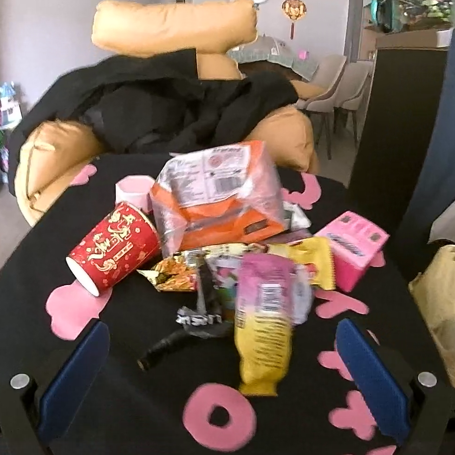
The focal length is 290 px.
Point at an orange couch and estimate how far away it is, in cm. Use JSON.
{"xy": [150, 28], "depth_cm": 80.7}
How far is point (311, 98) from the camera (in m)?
1.888
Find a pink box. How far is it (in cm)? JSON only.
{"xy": [352, 247], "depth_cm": 31.5}
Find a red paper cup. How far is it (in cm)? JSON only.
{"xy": [113, 253], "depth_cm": 25.7}
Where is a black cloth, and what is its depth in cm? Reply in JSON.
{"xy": [141, 417], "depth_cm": 18.4}
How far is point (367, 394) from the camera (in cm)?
7.8
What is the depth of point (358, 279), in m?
0.326
